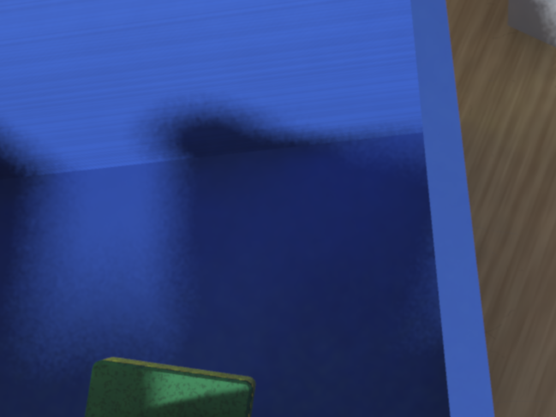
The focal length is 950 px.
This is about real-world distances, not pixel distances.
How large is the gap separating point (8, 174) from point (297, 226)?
16.4cm

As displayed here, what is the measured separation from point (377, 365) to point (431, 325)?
0.03 m

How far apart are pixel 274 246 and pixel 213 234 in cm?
3.3

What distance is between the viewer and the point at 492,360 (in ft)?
1.40

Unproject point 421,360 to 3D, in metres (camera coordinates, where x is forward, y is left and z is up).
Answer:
(0.430, -0.065, -0.069)

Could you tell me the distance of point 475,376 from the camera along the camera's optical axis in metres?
0.25

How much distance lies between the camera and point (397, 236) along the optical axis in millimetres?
460

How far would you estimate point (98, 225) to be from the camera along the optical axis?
1.628 feet

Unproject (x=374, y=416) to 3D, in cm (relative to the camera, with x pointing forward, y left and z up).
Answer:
(42.3, -4.3, -9.3)

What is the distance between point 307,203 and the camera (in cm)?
47.8

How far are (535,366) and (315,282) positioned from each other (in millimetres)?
109

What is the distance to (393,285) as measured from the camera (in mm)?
449

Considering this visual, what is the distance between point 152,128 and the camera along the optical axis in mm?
477

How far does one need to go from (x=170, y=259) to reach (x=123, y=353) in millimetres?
52

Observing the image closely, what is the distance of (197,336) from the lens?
457mm

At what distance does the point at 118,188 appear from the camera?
1.654 feet

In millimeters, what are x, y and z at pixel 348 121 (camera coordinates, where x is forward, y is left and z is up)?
(473, -35, 44)

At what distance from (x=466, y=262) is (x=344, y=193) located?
0.687 ft
